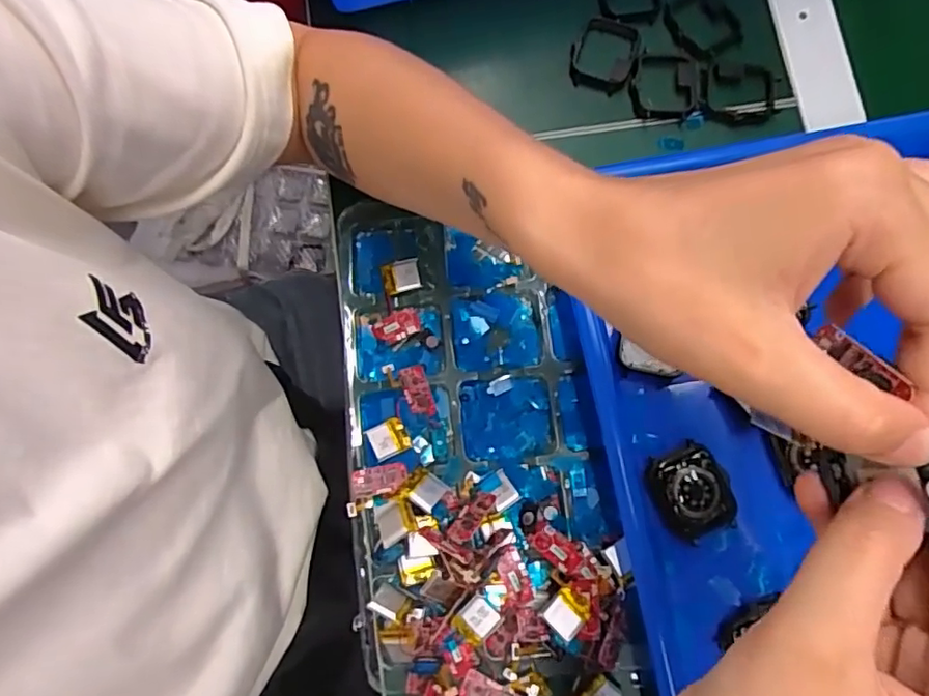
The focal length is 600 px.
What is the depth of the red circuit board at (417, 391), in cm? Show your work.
Endpoints: (411, 366), (430, 416)
Real size ~ 3.0 cm
Size in pixels = sqrt((430 - 411)**2 + (416 - 366)**2) = 53 px
Distance = focal length * real size / size in pixels = 600 * 3.0 / 53 = 34.0 cm
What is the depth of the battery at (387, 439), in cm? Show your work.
Endpoints: (371, 447), (406, 430)
Real size ~ 2.1 cm
Size in pixels = sqrt((406 - 371)**2 + (447 - 430)**2) = 39 px
Distance = focal length * real size / size in pixels = 600 * 2.1 / 39 = 32.3 cm
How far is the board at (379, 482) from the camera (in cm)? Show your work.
Endpoints: (350, 487), (409, 474)
Real size ~ 3.2 cm
Size in pixels = sqrt((409 - 350)**2 + (487 - 474)**2) = 60 px
Distance = focal length * real size / size in pixels = 600 * 3.2 / 60 = 32.0 cm
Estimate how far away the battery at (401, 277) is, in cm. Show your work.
Endpoints: (382, 281), (420, 273)
Real size ~ 2.2 cm
Size in pixels = sqrt((420 - 382)**2 + (281 - 273)**2) = 39 px
Distance = focal length * real size / size in pixels = 600 * 2.2 / 39 = 33.8 cm
